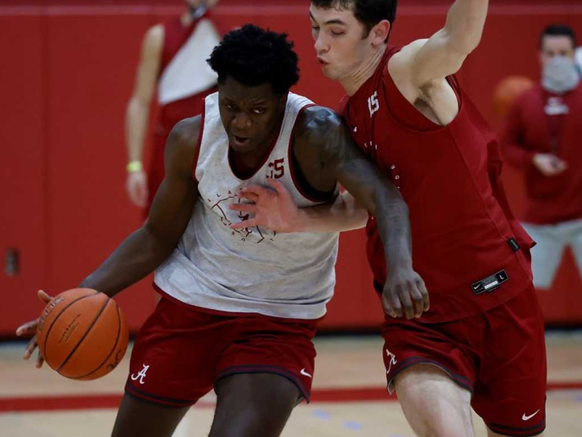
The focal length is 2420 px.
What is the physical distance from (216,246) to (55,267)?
32.9 feet

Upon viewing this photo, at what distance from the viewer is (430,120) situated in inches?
290

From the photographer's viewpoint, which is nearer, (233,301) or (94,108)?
(233,301)

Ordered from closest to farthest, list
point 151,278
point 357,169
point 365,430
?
point 357,169 < point 365,430 < point 151,278

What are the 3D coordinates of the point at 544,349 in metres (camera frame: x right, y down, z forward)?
(0.81, 0.42, 7.74)

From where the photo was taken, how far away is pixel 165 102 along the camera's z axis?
45.0 feet

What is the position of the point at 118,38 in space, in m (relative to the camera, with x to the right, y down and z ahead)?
(-1.26, -1.32, 17.75)

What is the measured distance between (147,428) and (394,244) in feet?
4.20

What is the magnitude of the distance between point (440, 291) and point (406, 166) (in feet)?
1.33

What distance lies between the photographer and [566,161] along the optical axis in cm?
1501

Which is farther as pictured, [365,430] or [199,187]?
[365,430]

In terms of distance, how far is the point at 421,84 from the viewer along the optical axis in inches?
287

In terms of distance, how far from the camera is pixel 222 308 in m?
7.80

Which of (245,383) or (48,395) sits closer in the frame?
(245,383)

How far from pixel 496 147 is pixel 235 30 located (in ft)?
3.30

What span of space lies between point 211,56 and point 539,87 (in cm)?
823

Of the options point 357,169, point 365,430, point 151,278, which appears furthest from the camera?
point 151,278

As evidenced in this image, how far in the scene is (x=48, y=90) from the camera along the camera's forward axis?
17673 millimetres

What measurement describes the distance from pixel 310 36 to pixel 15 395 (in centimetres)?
473

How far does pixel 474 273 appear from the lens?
753 cm

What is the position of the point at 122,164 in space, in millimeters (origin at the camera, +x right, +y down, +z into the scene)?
(-1249, -397, 17939)

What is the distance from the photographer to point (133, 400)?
7.77 m

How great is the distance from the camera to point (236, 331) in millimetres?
7746
